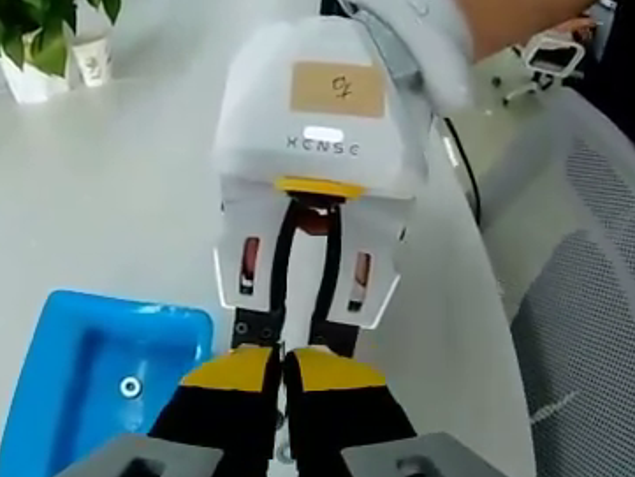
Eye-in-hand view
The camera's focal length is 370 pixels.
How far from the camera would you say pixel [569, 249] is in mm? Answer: 284 mm
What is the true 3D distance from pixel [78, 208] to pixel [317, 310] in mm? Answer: 294 mm
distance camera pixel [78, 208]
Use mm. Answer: 324 mm
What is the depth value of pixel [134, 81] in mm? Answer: 497 mm
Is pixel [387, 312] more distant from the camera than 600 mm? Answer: No
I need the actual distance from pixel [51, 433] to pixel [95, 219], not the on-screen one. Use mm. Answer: 213 mm
